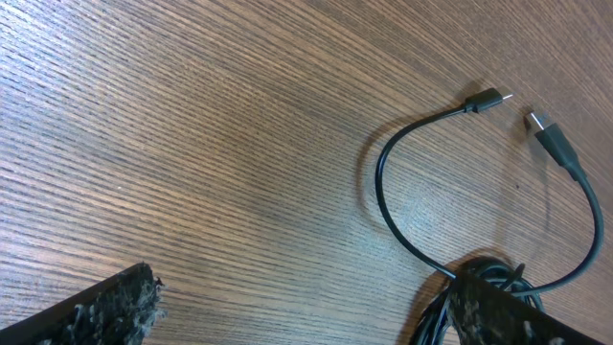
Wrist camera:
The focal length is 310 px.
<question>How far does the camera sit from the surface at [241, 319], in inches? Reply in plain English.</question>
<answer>Estimated at 6.1 inches.</answer>
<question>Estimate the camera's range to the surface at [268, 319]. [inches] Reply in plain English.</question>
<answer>6.3 inches or so.</answer>
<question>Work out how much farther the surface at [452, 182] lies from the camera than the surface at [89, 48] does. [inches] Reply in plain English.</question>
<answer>3.1 inches more distance.</answer>
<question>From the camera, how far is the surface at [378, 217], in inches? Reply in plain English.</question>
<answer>6.8 inches from the camera.</answer>
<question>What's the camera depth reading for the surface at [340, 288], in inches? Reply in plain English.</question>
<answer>The camera is 6.8 inches from the surface at [340, 288].</answer>
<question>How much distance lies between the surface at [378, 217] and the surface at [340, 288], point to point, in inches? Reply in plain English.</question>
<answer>Close to 1.8 inches.</answer>
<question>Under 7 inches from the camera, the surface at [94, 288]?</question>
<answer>Yes</answer>
